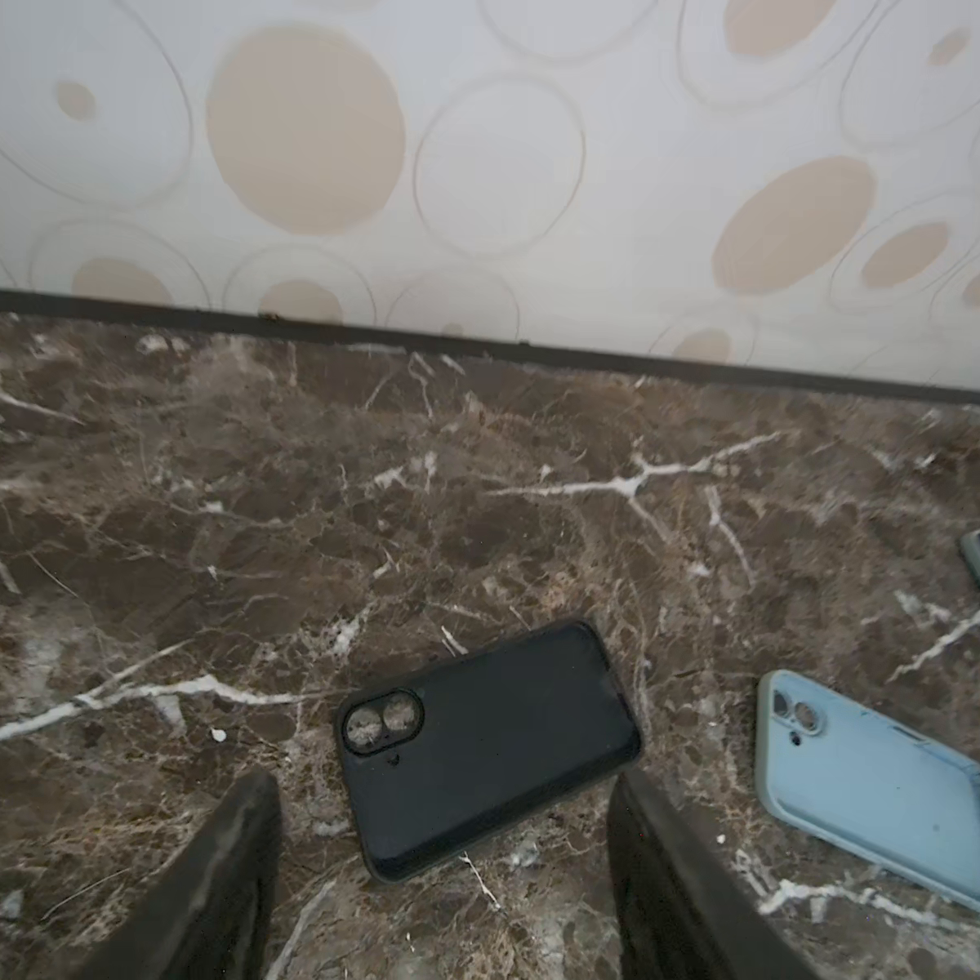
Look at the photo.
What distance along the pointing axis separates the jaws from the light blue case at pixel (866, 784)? 14.0 centimeters
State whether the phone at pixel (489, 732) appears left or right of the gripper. right
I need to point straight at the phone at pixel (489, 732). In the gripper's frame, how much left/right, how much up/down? 2.5 centimeters right; 13.1 centimeters down
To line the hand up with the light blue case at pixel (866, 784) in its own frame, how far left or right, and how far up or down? 23.9 centimeters right; 18.7 centimeters down
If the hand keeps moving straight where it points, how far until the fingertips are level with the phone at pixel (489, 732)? 12.8 centimeters
